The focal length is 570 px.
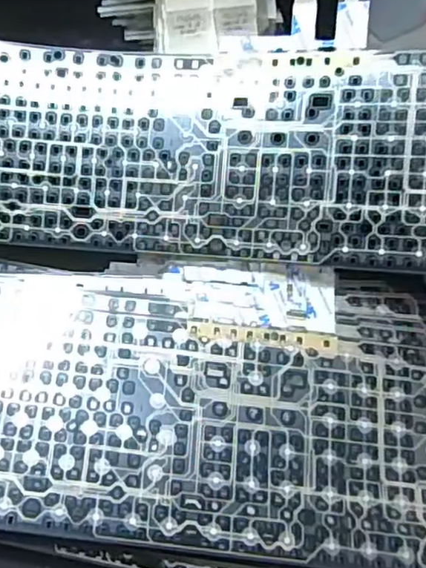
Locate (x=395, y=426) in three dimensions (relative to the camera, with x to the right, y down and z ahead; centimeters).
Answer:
(9.7, 7.9, 33.5)

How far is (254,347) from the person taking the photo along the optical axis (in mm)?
333

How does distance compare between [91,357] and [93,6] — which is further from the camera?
[93,6]

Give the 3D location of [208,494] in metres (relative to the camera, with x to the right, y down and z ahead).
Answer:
(-0.005, 0.111, 0.303)

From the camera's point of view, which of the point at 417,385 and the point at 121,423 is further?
the point at 417,385

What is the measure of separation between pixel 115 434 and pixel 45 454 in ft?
0.127

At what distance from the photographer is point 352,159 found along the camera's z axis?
1.099 feet

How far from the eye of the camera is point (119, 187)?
0.341 m

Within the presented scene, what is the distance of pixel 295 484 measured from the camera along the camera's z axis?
314 mm

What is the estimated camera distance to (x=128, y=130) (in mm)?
340

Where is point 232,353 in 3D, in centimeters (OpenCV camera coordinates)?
(0.8, 4.0, 32.9)

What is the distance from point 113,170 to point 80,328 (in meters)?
0.099

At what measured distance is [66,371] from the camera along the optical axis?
1.024 ft

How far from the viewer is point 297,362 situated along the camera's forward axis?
33.4 cm

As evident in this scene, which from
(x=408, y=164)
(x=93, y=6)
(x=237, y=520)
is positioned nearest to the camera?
(x=237, y=520)

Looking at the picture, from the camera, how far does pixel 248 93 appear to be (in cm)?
33.9

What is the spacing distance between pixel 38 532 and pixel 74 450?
0.142 feet

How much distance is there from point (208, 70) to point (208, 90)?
0.040 feet

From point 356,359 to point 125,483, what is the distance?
5.81 inches

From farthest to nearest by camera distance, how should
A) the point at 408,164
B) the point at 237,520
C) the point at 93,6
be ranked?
the point at 93,6 → the point at 408,164 → the point at 237,520

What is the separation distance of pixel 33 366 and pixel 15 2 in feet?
0.857

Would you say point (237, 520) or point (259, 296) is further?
point (259, 296)

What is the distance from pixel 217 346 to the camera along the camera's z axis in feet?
1.080
